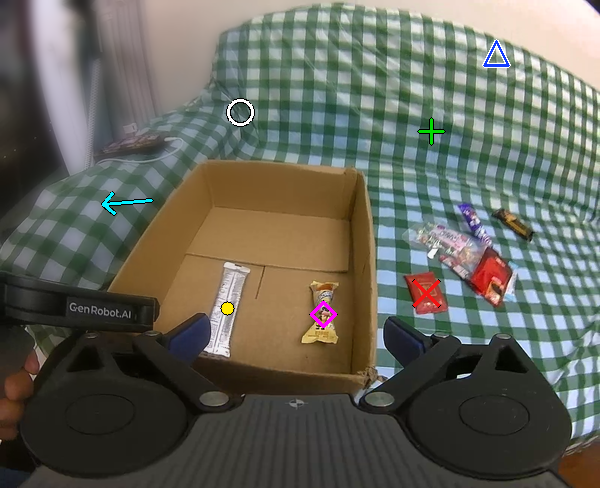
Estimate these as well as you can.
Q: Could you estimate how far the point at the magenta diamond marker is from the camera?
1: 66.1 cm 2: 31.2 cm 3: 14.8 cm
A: 2
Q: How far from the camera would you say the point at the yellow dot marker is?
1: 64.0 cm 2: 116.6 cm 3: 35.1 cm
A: 3
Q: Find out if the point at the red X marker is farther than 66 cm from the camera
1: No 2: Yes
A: 1
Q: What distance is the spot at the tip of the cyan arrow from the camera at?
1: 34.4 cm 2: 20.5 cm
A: 1
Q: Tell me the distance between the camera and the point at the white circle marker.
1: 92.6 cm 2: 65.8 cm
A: 2
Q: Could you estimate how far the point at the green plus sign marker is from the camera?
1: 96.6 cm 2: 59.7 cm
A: 2
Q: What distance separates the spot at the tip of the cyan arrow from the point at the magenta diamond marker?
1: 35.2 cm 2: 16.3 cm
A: 1
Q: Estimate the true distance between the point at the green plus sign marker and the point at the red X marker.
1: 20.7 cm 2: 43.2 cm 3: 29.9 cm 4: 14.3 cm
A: 2
